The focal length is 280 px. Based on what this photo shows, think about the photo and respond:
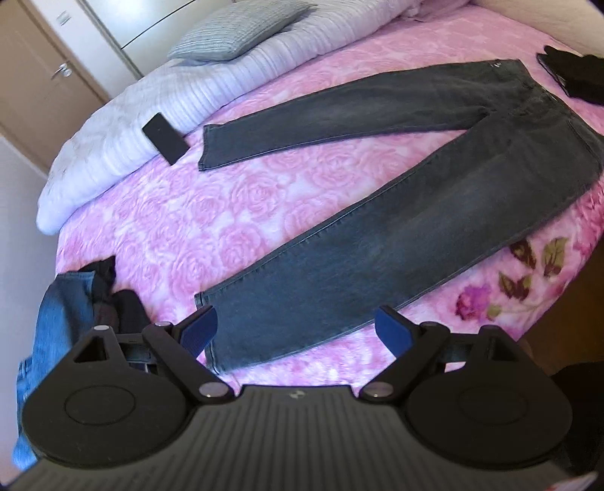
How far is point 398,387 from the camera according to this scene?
2.51 inches

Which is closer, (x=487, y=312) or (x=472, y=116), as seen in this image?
(x=487, y=312)

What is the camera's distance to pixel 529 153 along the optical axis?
0.386 m

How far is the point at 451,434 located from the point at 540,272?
42.5 cm

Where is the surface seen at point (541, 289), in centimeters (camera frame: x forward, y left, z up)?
(30.4, -35.4, -6.8)

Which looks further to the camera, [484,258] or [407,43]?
[407,43]

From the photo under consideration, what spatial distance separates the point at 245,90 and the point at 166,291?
58.9 centimetres

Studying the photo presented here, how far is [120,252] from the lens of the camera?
633 millimetres

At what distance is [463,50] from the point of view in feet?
1.945

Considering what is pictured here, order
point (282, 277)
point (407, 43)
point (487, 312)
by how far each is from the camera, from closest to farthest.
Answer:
point (487, 312) → point (282, 277) → point (407, 43)

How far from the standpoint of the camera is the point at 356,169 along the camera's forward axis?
51.2 centimetres

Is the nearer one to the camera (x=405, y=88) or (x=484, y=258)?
(x=484, y=258)

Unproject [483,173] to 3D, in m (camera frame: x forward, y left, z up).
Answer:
(0.413, -0.318, 0.121)

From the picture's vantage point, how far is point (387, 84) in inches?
23.11

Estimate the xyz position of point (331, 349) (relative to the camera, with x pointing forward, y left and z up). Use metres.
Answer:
(0.379, -0.043, -0.148)

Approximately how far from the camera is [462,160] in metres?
0.442

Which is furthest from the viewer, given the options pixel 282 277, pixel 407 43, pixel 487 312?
pixel 407 43

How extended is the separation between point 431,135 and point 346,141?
0.174m

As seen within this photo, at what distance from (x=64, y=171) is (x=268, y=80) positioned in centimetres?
79.6

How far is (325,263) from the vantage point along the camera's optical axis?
44.5 cm

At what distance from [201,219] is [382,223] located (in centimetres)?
36.6

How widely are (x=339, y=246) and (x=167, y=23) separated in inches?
77.45

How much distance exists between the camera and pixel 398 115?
53.8 cm
